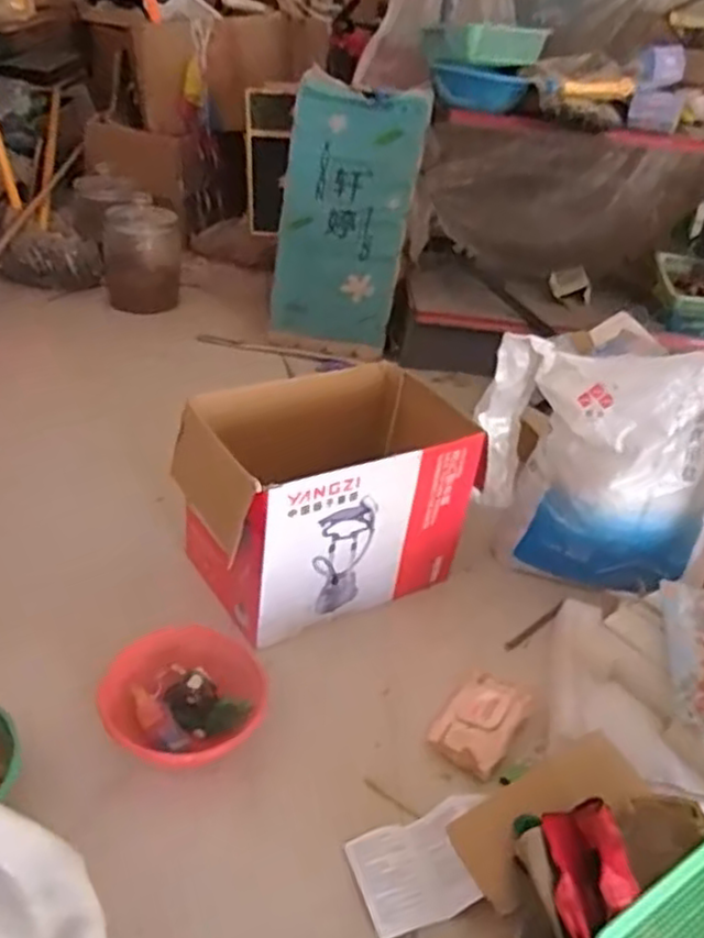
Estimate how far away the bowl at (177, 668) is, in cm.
112.9
